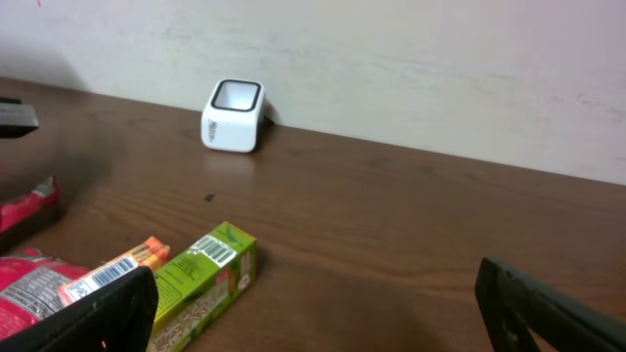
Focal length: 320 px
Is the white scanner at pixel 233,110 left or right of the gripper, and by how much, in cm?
For the white scanner at pixel 233,110: 12.0 cm to the left.
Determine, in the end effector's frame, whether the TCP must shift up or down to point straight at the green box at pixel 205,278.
In the gripper frame, pointing straight at the green box at pixel 205,278 requires the gripper to move down.
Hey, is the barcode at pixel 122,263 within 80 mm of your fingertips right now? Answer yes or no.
No.
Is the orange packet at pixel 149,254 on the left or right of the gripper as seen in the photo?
From what I can see, left.
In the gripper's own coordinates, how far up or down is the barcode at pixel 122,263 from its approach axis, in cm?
The TCP, moving up or down in the gripper's frame to center on the barcode at pixel 122,263, needs to go 8.3 cm down.
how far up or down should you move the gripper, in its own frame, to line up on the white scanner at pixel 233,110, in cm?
The gripper's vertical error to the white scanner at pixel 233,110, expressed in its own frame, is 4.1 cm down.
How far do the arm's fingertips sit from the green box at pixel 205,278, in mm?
About 151 mm from the green box at pixel 205,278.
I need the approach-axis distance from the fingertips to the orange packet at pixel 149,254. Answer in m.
Roughly 0.121 m.
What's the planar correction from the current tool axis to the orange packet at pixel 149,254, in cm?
The alignment correction needed for the orange packet at pixel 149,254 in the gripper frame is 12.4 cm to the left and 8.5 cm down.
